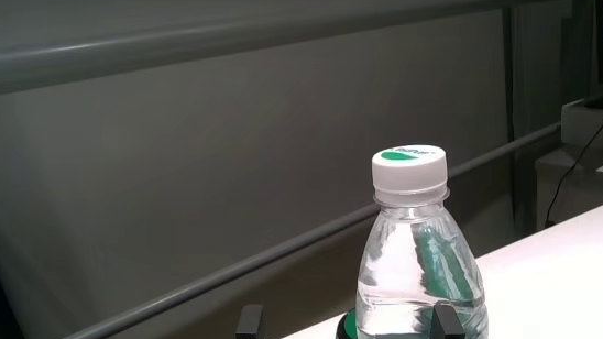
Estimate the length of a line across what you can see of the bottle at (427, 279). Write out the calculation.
True size ≈ 5.8 cm
Opposite edges: (359, 279), (481, 279)
Apparent size = 481 − 359 = 122 px
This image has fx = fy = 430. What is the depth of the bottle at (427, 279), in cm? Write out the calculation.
Depth = focal length × true size ÷ apparent size = 430 × 5.8 ÷ 122 = 20.4 cm
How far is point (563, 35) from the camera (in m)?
1.180
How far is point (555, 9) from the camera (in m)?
1.295
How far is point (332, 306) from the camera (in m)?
1.062
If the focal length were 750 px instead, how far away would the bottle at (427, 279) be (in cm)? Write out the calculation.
Depth = focal length × true size ÷ apparent size = 750 × 5.8 ÷ 122 = 35.7 cm
